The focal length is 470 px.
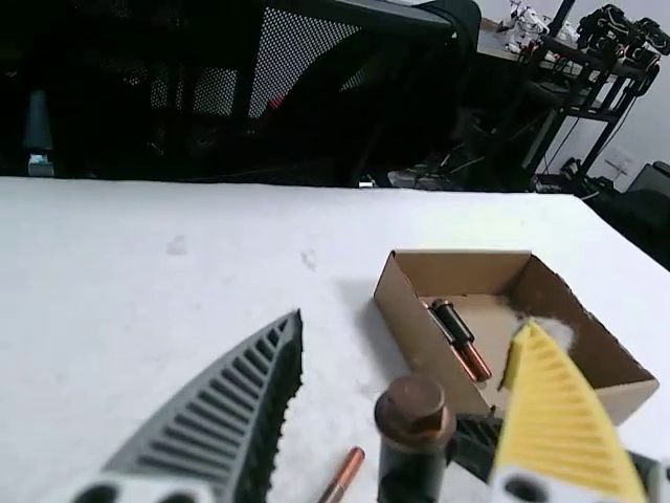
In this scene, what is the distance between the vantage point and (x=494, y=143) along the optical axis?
2.044 metres

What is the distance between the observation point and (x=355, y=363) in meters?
0.334

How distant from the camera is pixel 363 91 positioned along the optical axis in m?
0.627

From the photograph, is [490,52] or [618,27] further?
[490,52]

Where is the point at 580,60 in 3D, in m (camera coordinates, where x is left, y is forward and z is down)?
(-0.858, 1.664, -0.674)

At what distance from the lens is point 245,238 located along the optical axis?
413 millimetres

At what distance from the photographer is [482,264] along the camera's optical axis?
0.411 metres

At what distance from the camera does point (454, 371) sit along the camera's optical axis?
0.975ft

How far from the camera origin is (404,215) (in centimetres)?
52.1

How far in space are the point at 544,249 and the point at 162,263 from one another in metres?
0.418

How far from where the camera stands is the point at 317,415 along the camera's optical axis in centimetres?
29.2

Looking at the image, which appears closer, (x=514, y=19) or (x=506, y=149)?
(x=514, y=19)

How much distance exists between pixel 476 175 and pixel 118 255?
198.8 centimetres

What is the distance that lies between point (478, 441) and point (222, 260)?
0.282 m

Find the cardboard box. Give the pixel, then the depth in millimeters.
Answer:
[471, 275], 415 millimeters

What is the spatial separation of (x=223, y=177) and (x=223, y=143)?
48 millimetres

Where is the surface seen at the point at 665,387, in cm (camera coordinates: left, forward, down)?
(-28.4, 40.8, 11.6)

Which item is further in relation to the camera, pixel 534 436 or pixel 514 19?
pixel 514 19

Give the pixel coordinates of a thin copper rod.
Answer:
[340,477]
